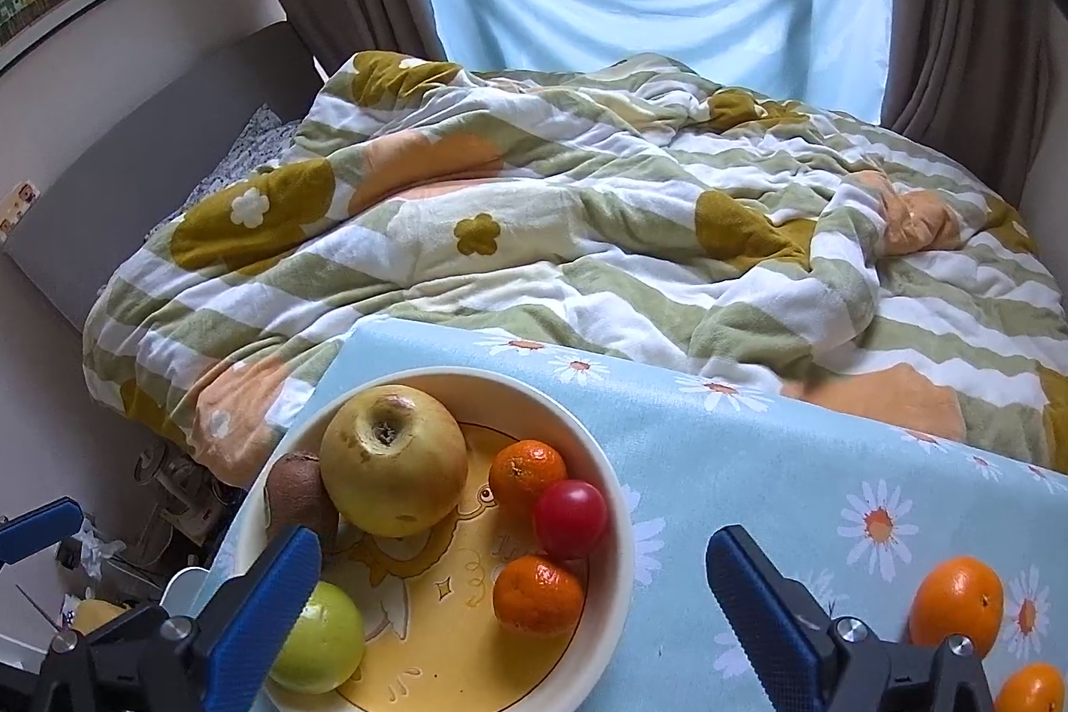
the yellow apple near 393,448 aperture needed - 6.8 cm
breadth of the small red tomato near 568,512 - 3.0 cm
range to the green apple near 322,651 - 16.0 cm
